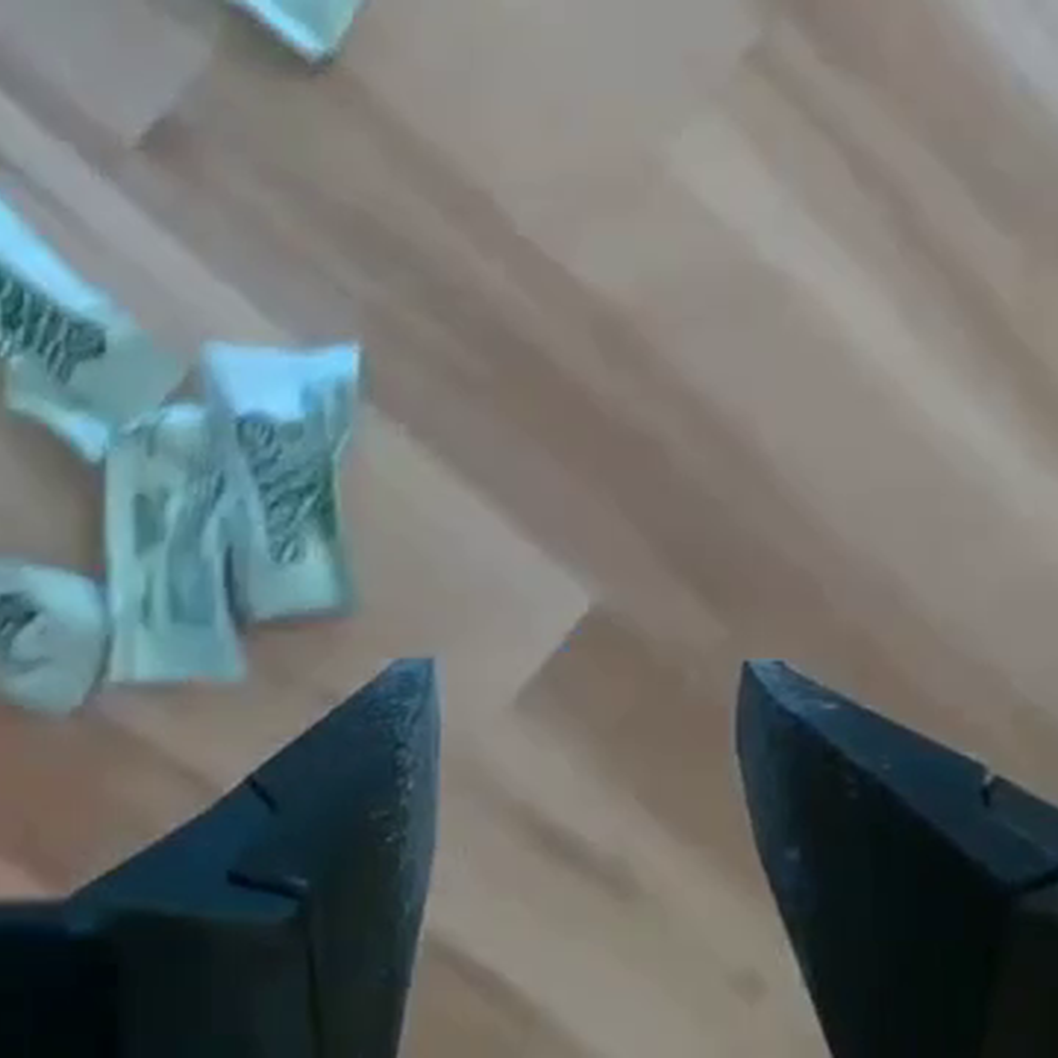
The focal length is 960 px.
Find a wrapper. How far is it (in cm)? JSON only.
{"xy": [280, 395], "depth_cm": 20.8}
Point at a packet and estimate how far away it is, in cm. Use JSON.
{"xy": [19, 615], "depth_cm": 19.9}
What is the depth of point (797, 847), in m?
0.089
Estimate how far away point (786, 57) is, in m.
0.223
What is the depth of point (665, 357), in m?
0.225
